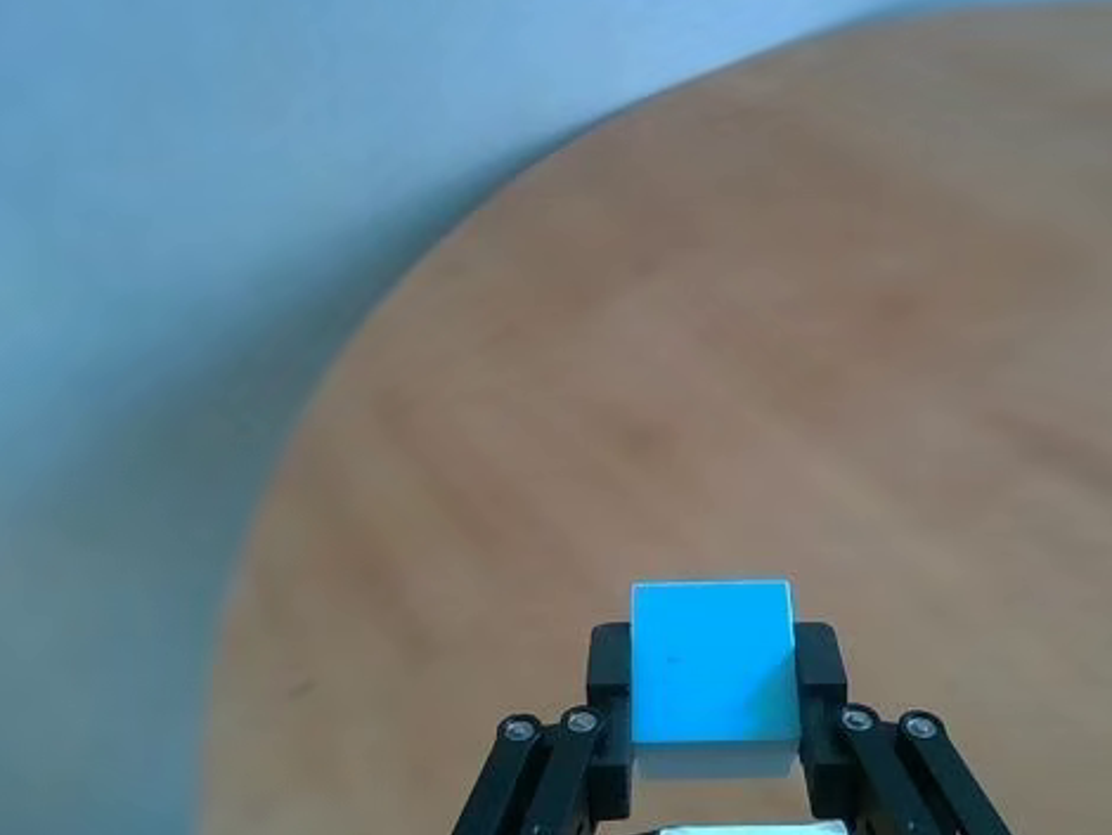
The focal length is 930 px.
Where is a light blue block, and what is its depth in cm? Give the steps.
Pixel: (710, 642)
Opposite edges: (715, 583), (715, 746)
Span in the image = 746 - 583 = 163 px
Actual span ≈ 2.8 cm
Distance = focal length * actual span / span in the image = 930 * 2.8 / 163 = 16.0 cm
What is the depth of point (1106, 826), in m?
0.227
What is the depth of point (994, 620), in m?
0.266
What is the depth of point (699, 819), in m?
0.241
